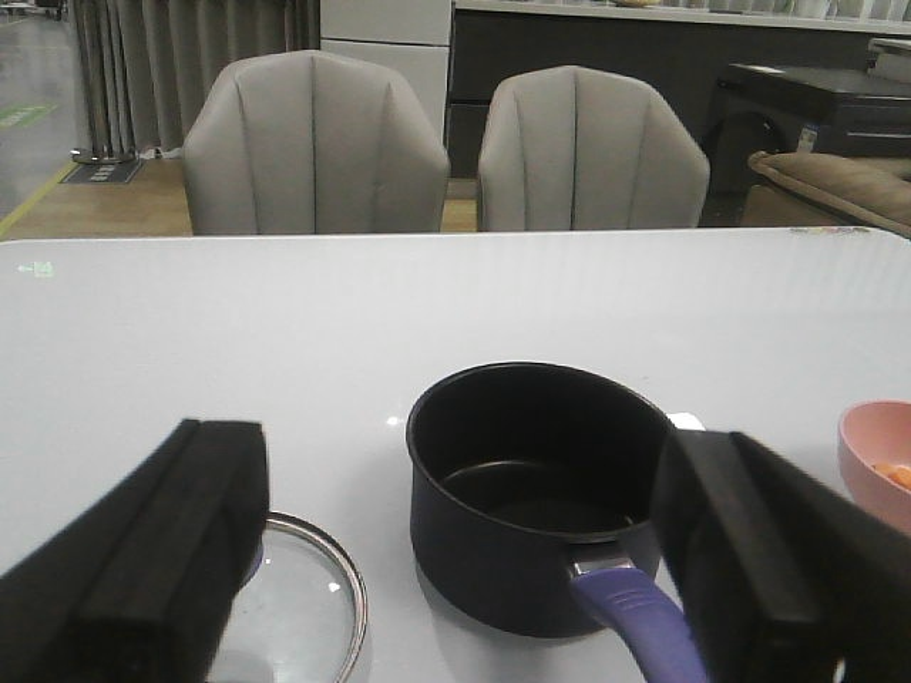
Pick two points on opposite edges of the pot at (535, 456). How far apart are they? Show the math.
Physical size ≈ 17.8 cm
Edges: (526, 364), (562, 636)
Size in the image = sqrt((562 - 526)^2 + (636 - 364)^2) = 274 px
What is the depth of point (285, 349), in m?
0.670
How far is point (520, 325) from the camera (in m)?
0.748
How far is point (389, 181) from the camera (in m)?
1.364
